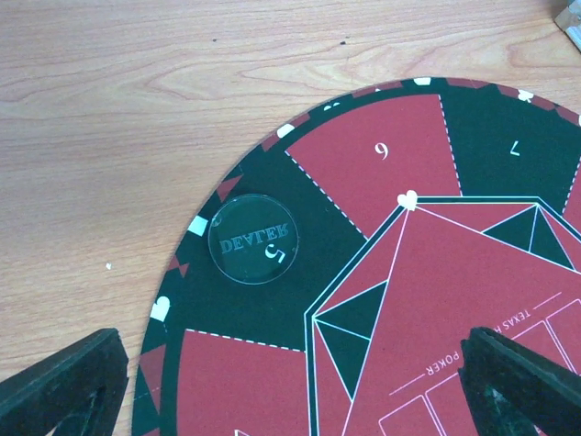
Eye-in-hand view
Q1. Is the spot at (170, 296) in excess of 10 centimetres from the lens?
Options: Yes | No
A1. Yes

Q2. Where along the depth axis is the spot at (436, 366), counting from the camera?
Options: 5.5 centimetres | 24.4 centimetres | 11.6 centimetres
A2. 24.4 centimetres

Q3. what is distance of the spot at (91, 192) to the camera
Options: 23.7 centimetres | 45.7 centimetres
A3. 23.7 centimetres

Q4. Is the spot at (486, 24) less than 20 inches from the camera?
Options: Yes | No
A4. Yes

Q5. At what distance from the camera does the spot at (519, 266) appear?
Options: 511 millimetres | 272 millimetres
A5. 272 millimetres

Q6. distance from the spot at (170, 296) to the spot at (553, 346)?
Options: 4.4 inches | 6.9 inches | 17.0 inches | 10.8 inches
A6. 10.8 inches

